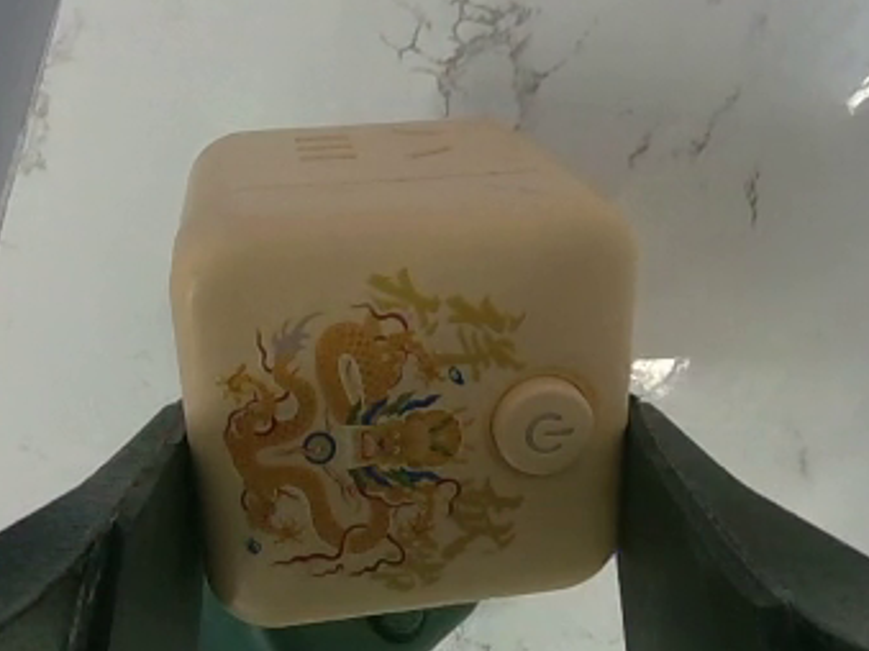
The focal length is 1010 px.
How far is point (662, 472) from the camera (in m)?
0.114
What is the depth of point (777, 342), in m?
0.170
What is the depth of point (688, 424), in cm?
18.5
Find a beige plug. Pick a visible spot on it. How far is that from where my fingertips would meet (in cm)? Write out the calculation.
Where the fingertips would meet: pixel (421, 431), depth ≈ 14.9 cm
Beige plug: pixel (403, 296), depth ≈ 11.4 cm
Forward = object depth - fingertip depth = 11.4 - 14.9 = -3.5 cm
Right of the fingertips ≈ -0.2 cm
Down from the fingertips ≈ -2.0 cm
Distance = √(forward² + right² + down²) = √((-3.5)² + (-0.2)² + (-2.0)²) = 4.0 cm
